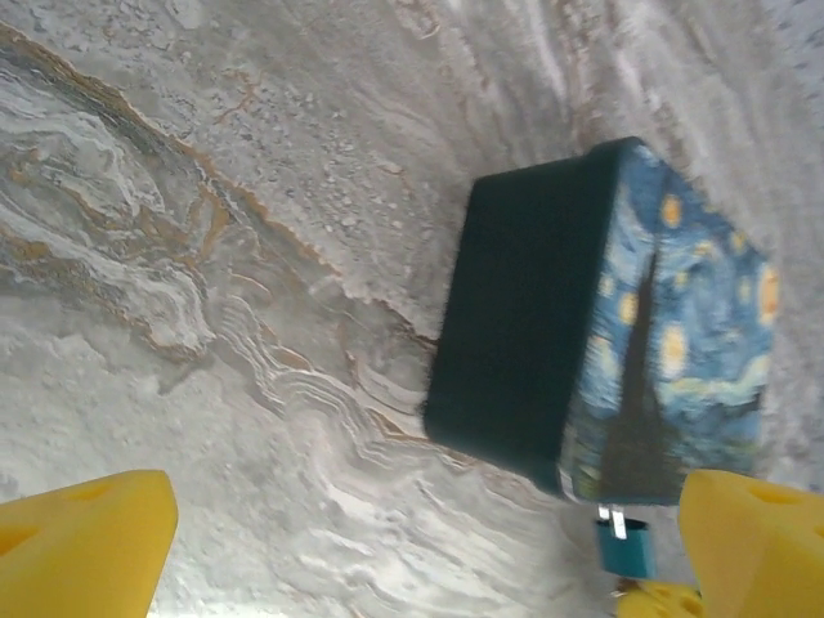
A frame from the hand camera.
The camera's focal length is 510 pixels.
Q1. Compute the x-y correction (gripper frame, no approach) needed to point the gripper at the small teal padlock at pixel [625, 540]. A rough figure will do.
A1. Shift 0.09 m to the right and 0.13 m down.

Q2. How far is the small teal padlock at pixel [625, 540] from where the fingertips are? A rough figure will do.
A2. I estimate 0.19 m.

